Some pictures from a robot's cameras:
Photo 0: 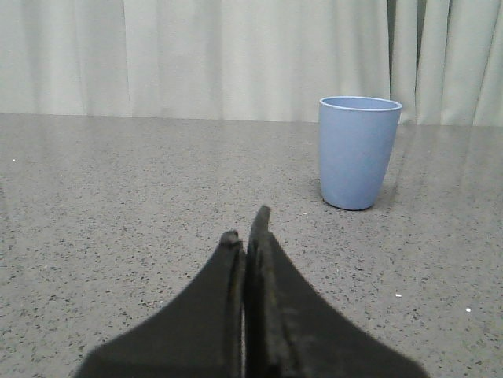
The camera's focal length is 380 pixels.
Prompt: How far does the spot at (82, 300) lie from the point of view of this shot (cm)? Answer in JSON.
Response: {"answer_cm": 25.3}

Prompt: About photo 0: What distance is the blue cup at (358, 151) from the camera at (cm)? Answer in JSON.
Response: {"answer_cm": 36.3}

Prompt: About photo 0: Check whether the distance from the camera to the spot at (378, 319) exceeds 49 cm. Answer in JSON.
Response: {"answer": false}

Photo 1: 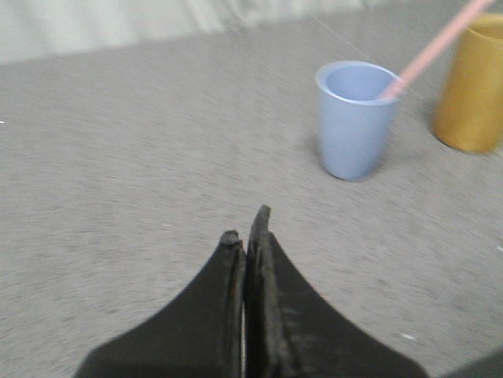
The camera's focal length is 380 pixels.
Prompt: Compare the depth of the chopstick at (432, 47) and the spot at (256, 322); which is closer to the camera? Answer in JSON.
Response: {"answer": "spot at (256, 322)"}

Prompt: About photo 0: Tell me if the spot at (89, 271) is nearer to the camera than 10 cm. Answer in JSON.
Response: {"answer": false}

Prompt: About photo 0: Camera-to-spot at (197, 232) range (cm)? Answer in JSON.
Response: {"answer_cm": 34.3}

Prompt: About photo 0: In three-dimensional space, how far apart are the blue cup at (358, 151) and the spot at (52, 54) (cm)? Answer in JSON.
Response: {"answer_cm": 63.8}

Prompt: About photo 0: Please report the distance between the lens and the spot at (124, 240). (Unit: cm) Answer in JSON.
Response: {"answer_cm": 32.6}

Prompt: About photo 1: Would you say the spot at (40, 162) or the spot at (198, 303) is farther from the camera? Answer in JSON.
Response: {"answer": "spot at (40, 162)"}

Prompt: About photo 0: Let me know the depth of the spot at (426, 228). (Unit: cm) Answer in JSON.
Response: {"answer_cm": 36.3}

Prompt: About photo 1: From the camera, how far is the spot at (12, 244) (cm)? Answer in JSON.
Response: {"answer_cm": 36.3}

